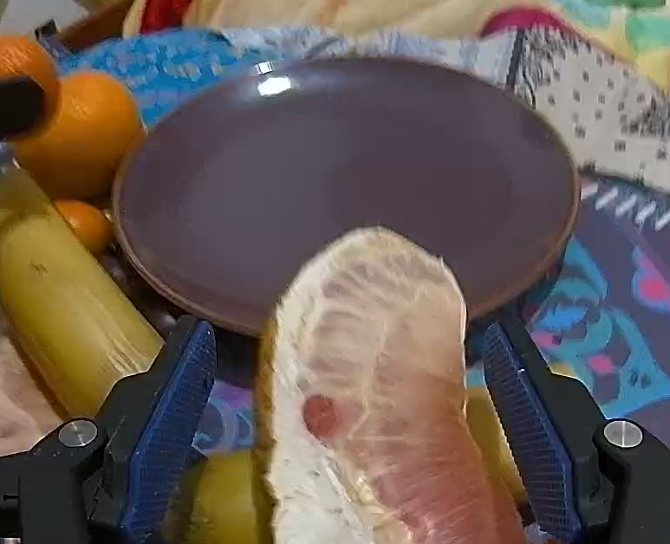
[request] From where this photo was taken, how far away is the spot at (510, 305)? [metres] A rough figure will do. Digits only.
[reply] 0.19
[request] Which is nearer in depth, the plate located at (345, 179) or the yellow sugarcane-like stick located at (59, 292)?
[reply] yellow sugarcane-like stick
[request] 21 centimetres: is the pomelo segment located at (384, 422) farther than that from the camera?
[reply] No.
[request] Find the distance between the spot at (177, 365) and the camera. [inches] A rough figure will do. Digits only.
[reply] 4
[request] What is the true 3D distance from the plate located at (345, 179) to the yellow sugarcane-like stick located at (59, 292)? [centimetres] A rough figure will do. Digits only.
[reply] 13
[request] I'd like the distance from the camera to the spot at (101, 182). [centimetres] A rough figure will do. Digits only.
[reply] 23
